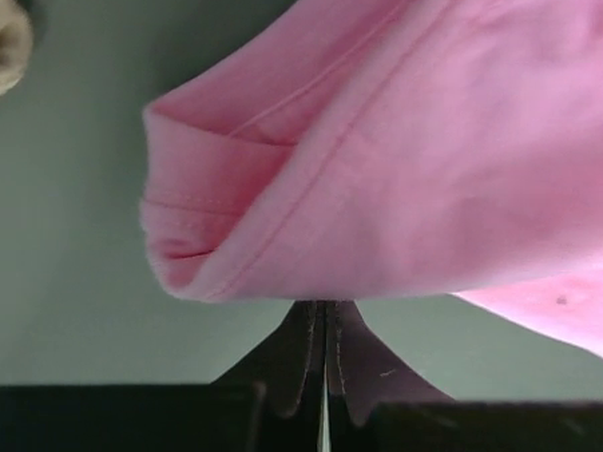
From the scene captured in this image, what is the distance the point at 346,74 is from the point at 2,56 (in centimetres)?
7.0

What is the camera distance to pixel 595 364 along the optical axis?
0.620 feet

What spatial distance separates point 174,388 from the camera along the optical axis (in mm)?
35

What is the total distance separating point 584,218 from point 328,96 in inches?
2.27

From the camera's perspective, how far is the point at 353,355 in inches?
3.62

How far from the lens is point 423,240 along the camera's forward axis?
0.345 feet

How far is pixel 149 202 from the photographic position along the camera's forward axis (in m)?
0.116

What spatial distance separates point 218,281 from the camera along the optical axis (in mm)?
105

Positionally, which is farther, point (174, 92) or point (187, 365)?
point (187, 365)

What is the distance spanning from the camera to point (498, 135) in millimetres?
100

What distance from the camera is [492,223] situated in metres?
0.105

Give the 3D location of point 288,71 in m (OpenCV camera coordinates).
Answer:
(-0.003, -0.031, 0.107)

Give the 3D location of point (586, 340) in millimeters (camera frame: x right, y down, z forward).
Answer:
(78, 31, 139)

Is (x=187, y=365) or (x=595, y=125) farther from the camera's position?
(x=187, y=365)

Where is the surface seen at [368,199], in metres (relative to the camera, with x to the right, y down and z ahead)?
(0.013, -0.005, 0.101)

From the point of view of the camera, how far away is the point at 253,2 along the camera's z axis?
4.17 inches

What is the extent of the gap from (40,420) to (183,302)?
0.145m

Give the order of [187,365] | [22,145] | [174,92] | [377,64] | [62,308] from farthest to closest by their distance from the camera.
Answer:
1. [187,365]
2. [62,308]
3. [22,145]
4. [174,92]
5. [377,64]

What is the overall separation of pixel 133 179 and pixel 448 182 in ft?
0.272

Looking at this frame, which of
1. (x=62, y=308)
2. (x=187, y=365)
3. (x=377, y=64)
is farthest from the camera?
(x=187, y=365)

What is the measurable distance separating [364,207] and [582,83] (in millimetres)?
48
